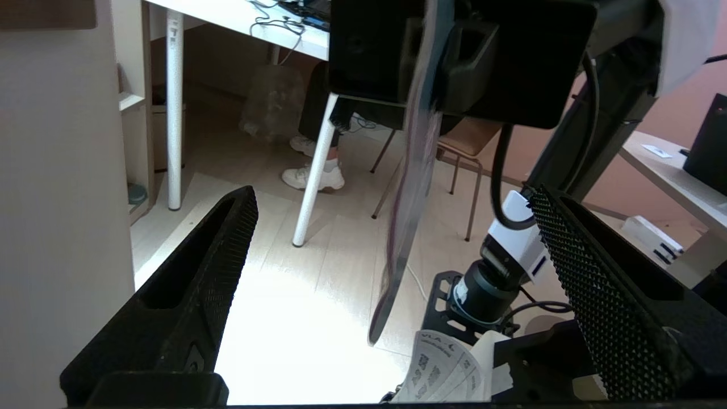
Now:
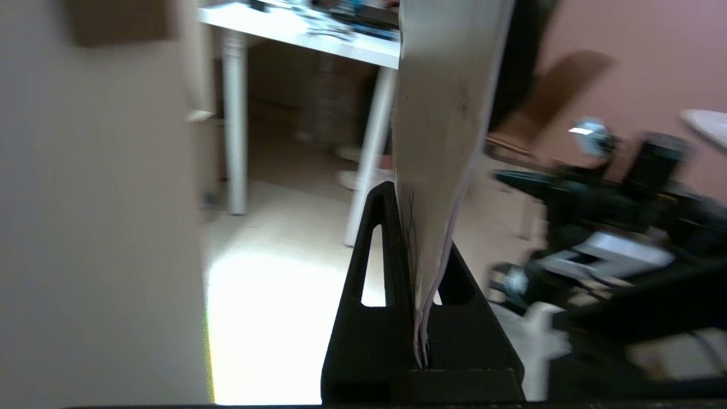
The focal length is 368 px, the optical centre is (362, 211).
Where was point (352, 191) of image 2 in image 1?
[299, 188]
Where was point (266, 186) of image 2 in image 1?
[207, 179]
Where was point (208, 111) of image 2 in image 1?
[142, 97]
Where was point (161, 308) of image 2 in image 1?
[71, 327]
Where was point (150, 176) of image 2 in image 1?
[56, 180]
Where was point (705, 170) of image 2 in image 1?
[623, 181]
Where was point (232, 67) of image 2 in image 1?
[169, 50]
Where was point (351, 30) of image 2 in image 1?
[300, 22]
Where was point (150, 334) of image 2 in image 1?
[56, 357]
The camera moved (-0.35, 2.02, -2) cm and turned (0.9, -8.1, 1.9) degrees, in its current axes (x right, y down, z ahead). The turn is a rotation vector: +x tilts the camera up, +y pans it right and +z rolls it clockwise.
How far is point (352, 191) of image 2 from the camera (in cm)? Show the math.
Same point in image 1: (299, 188)
Lens distortion: small
Without the rotation = (299, 188) rotated by (-0.9, 8.1, -1.9) degrees = (351, 195)
Shift in y = 195 − 191 = 4 px, too small to triangulate
Depth by eye ≈ 173.4 cm
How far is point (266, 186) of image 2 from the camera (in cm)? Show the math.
Same point in image 1: (207, 179)
Lens distortion: small
Without the rotation = (207, 179) rotated by (-0.9, 8.1, -1.9) degrees = (264, 190)
Shift in y = 190 − 186 = 4 px, too small to triangulate
Depth by eye ≈ 163.6 cm
